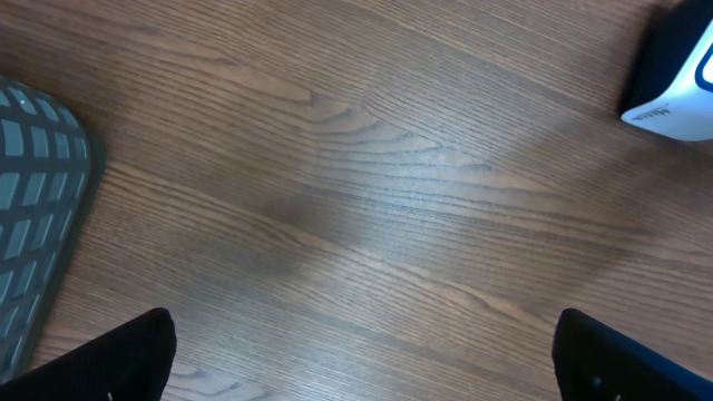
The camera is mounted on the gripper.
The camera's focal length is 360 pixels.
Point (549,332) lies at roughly 0.089 metres from the camera.
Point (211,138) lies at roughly 0.330 metres from the camera.
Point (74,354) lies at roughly 0.070 metres from the camera.
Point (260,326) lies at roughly 0.347 metres from the camera.
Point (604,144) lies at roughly 0.359 metres from the camera.
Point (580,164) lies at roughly 0.359 metres from the camera.
